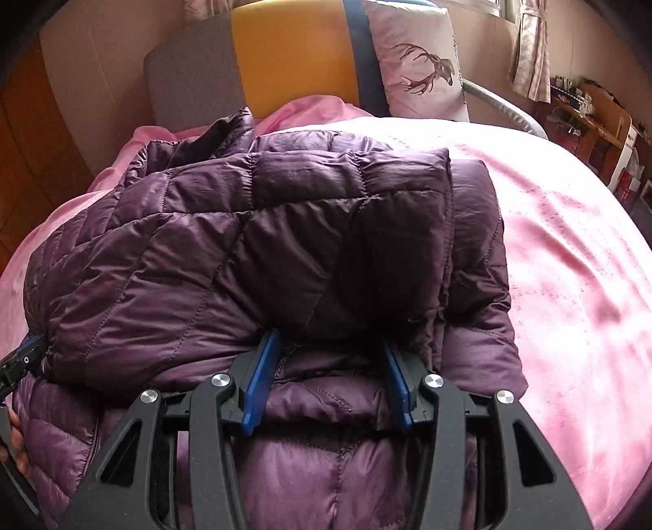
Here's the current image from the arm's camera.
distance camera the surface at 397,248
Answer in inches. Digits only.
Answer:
3.7
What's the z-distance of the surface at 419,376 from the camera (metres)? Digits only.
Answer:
0.080
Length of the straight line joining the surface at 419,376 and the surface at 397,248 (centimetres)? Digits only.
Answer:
4.8
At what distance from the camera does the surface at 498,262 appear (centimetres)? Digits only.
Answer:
11.3
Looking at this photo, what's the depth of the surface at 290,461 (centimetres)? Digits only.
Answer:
8.1
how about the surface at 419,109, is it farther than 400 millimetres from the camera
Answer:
Yes
